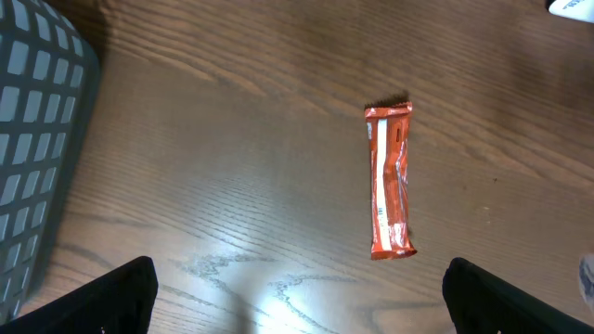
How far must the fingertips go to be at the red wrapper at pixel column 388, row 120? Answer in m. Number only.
0.281
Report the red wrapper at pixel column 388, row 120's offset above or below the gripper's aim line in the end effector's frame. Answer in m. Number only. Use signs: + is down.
0.030
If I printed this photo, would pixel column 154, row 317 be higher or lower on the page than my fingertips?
lower
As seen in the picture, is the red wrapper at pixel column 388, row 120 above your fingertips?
yes
